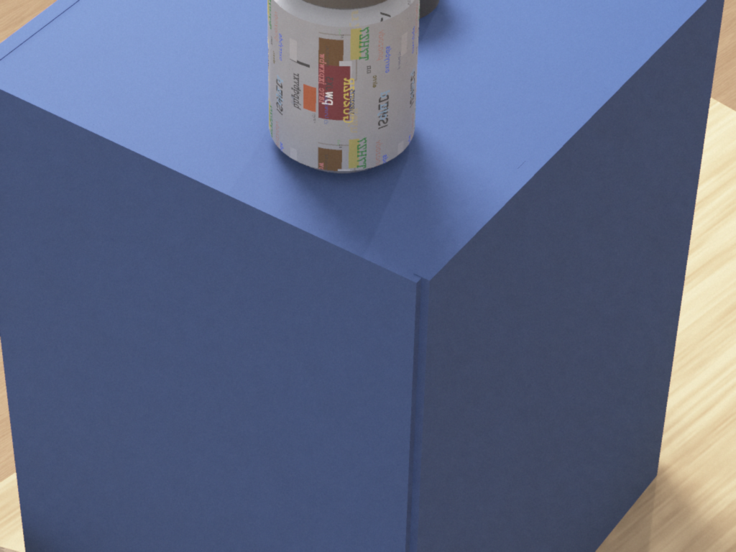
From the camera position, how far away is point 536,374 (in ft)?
3.572

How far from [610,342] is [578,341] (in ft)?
0.146

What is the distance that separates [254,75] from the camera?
1.037 metres

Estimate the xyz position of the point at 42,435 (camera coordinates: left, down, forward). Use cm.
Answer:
(15.6, 7.6, 116.6)

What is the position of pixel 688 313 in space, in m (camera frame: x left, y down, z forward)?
(-0.185, 0.021, 1.409)

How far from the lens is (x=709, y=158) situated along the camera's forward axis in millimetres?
1513

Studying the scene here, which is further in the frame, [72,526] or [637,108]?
[72,526]

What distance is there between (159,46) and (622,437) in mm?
337

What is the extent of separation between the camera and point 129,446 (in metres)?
1.128

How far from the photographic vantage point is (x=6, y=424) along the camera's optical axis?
2632mm

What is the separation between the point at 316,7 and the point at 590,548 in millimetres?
430

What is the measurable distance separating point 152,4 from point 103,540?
276mm

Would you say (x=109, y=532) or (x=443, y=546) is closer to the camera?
(x=443, y=546)

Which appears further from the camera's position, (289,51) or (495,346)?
(495,346)

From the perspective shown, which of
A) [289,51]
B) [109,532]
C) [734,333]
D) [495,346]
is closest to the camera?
[289,51]

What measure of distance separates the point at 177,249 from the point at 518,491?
0.217m

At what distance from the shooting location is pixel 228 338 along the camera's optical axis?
1034 millimetres

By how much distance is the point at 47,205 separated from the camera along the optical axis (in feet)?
3.465

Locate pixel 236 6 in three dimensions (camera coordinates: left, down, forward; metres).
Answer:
(0.058, -0.118, 1.074)

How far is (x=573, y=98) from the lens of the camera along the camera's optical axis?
1030 mm

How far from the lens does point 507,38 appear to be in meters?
1.060

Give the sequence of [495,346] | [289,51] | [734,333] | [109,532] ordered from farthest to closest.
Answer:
1. [734,333]
2. [109,532]
3. [495,346]
4. [289,51]

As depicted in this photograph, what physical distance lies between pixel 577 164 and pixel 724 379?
37.4 centimetres
